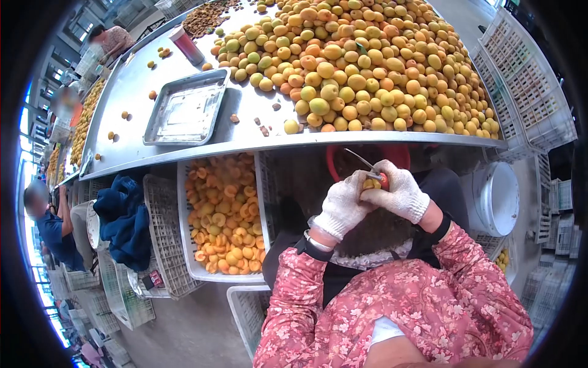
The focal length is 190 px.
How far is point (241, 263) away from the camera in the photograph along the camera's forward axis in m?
0.596

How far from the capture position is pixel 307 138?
41.8 centimetres

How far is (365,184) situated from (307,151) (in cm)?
57.2

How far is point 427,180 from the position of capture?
42.8 cm

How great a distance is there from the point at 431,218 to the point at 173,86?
851 millimetres

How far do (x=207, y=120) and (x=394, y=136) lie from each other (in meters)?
0.517

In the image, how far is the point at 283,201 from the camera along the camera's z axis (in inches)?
32.36

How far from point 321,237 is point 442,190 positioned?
0.324 meters

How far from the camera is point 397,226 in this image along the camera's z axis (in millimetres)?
775

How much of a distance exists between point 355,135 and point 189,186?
644 millimetres

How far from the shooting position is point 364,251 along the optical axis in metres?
0.772

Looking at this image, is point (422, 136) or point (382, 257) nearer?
point (422, 136)

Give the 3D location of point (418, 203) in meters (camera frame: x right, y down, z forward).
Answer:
(0.199, 0.034, 0.275)

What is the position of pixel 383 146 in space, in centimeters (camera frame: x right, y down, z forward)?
(33.8, -15.1, 70.9)

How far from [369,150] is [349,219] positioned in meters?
0.515

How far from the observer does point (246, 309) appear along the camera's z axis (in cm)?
59.0

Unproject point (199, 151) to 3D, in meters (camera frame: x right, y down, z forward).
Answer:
(-0.267, -0.086, 0.438)

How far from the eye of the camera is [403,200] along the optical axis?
27.9cm

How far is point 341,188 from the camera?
0.315 metres
